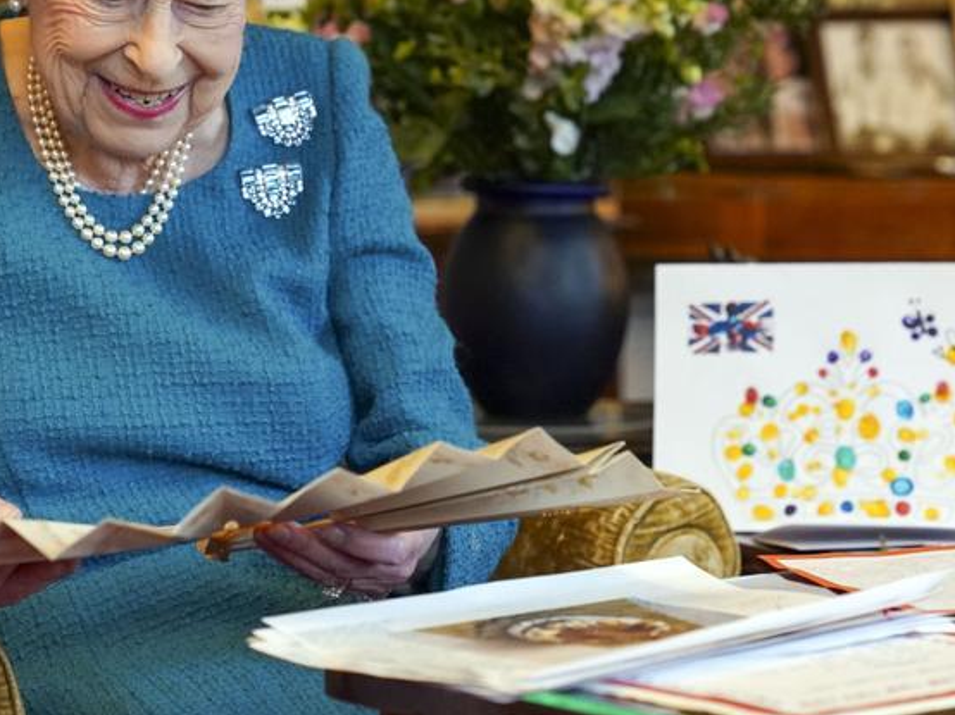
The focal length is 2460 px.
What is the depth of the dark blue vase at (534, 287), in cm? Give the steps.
Edge pixels: (534, 182), (534, 425)
Physical size: about 26.0 cm
Size in the image = 425 - 182 = 243 px
Depth = focal length * physical size / size in the image = 2460 * 26.0 / 243 = 263.2 cm
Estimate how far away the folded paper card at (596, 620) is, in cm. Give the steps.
Edge pixels: (309, 668), (942, 573)
Physical size: about 35.5 cm
Size in the image = sqrt((942 - 309)^2 + (668 - 573)^2) = 640 px
Depth = focal length * physical size / size in the image = 2460 * 35.5 / 640 = 136.5 cm
